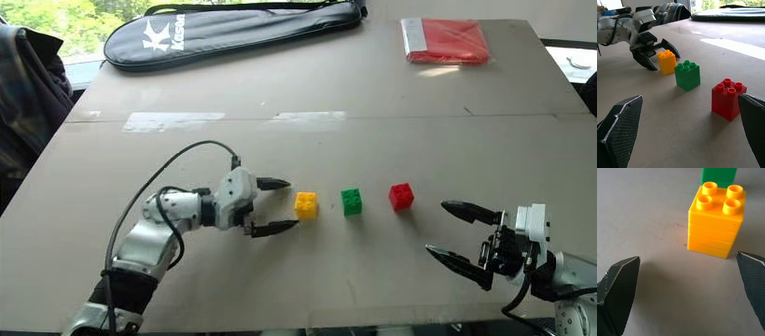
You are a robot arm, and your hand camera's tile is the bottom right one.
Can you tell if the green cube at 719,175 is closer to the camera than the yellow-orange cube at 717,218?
no
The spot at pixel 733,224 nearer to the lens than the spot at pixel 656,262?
yes
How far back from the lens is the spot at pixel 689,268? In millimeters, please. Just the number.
103
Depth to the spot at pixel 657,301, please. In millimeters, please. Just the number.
86
